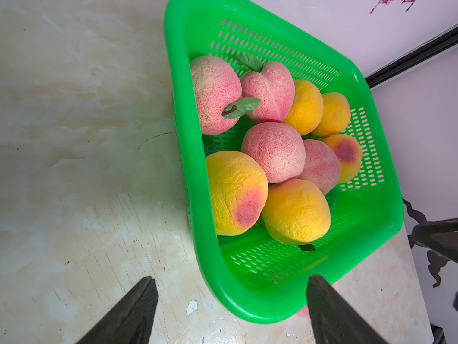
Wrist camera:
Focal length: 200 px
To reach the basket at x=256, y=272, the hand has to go right.
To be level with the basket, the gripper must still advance 6.1 cm.
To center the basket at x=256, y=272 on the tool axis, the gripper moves 2.4 cm right and 6.5 cm down.
